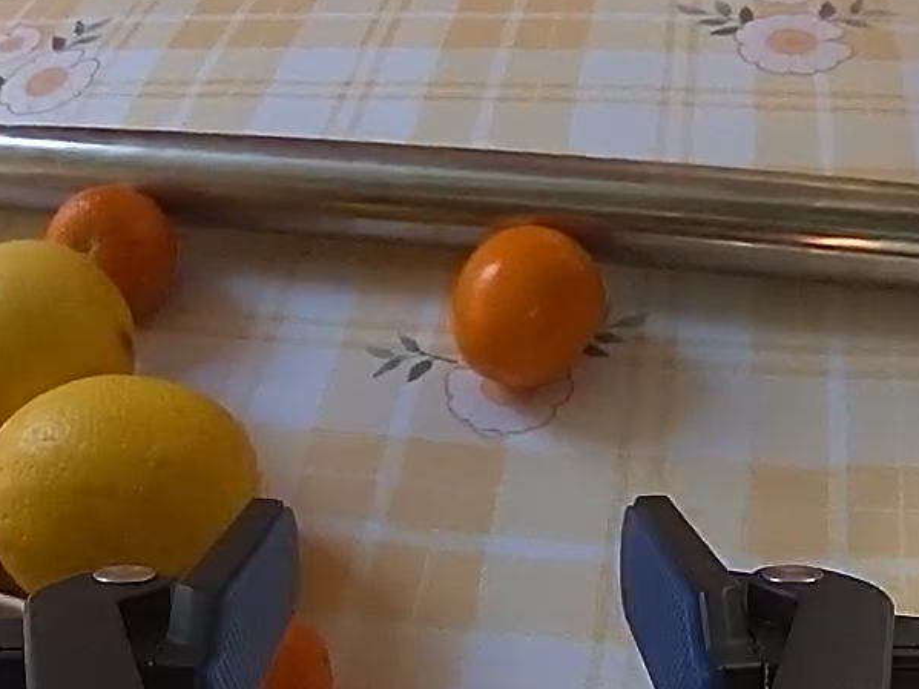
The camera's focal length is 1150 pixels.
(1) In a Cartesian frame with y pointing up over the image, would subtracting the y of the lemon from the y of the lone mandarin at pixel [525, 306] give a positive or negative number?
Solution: positive
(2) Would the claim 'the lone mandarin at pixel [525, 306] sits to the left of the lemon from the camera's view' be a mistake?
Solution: yes
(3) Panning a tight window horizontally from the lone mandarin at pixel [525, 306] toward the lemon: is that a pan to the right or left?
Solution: left
